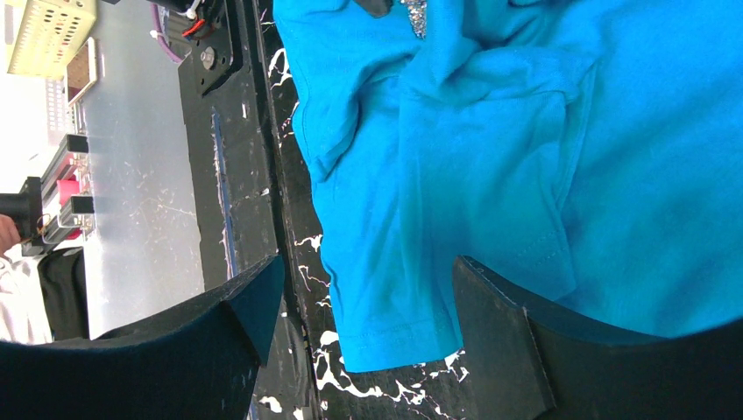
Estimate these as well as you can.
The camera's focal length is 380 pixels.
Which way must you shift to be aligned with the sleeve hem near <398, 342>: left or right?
right
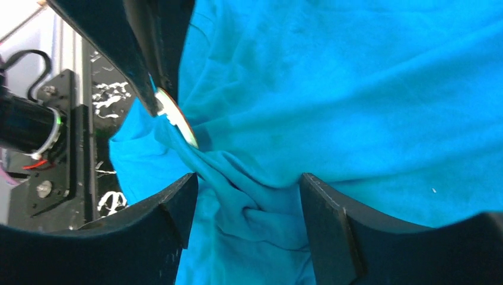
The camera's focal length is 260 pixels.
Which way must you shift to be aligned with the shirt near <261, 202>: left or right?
right
